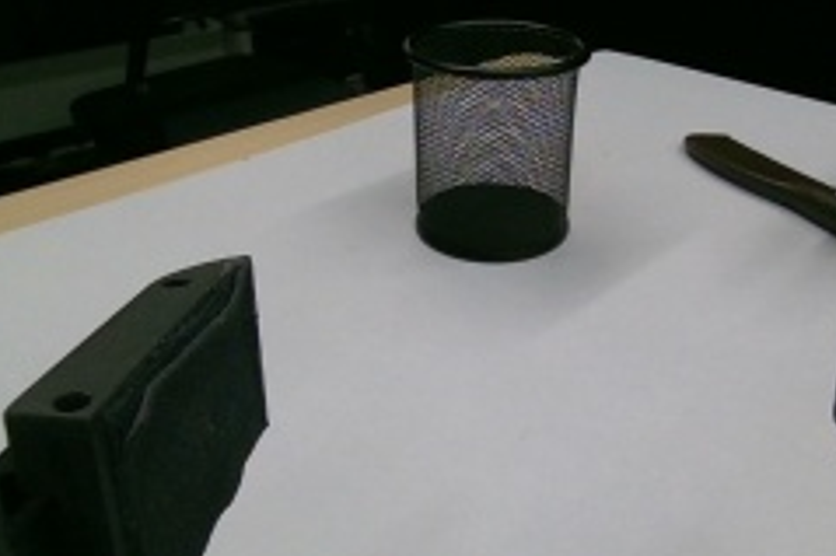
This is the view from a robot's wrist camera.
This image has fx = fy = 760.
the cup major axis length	5.0in
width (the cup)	2.9in
